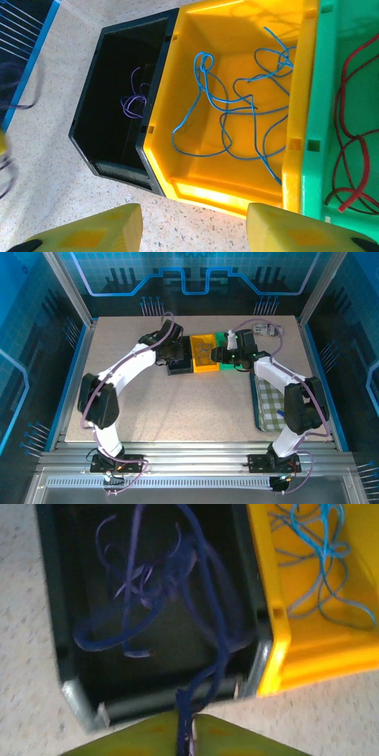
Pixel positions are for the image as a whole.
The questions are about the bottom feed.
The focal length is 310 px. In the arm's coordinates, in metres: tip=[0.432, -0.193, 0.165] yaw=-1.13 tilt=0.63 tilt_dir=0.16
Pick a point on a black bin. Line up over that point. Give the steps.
Black bin: at (51, 587)
Going straight down, the gripper lands at: (154, 691)
Error right in the image ≈ -0.059 m
Error up in the image ≈ 0.058 m
Image right, in the arm's axes = (cos(yaw), sin(yaw)) = (cos(-1.13), sin(-1.13)) = (0.427, -0.904)
Image up, in the arm's axes = (-sin(yaw), cos(yaw)) = (0.904, 0.427)
Move = error right * image right + error up * image up = -0.059 * (0.427, -0.904) + 0.058 * (0.904, 0.427) = (0.027, 0.078) m
New position = tip + move = (0.432, -0.193) + (0.027, 0.078) = (0.459, -0.115) m
Length of the move = sqrt(0.027^2 + 0.078^2) = 0.083 m
Lined up already (within 0.02 m)? 0.083 >= 0.02, so no
